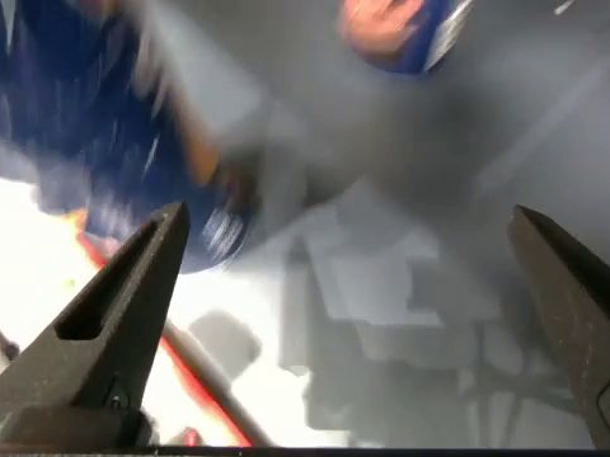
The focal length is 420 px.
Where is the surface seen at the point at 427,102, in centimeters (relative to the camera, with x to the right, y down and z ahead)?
(6.9, -7.1, 23.1)

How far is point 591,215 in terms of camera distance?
19.9cm

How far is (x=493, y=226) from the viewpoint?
20.3 centimetres

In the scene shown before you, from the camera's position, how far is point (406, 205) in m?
0.21

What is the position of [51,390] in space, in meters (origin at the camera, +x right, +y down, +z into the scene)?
(-0.039, 0.025, 0.066)

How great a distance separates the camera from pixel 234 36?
10.37 inches

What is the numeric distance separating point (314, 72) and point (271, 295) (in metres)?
0.13

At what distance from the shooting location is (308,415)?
190 mm

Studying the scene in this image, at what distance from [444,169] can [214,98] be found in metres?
0.14

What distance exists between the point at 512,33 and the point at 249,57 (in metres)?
0.16

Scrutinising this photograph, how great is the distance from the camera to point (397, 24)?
19.6 centimetres

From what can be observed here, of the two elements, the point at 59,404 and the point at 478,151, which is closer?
the point at 59,404

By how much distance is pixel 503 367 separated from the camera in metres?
0.18

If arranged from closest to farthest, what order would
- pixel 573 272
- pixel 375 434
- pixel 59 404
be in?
pixel 59 404, pixel 573 272, pixel 375 434

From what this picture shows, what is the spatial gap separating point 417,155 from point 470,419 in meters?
0.13

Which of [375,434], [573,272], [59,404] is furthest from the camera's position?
[375,434]

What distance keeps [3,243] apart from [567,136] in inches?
12.27

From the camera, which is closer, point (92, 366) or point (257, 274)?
point (92, 366)

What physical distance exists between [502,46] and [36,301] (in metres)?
0.29

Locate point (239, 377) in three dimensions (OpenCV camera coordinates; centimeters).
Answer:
(-3.1, 7.1, 20.0)

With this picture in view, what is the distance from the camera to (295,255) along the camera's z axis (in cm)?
21.1

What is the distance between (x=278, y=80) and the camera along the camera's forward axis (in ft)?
0.81
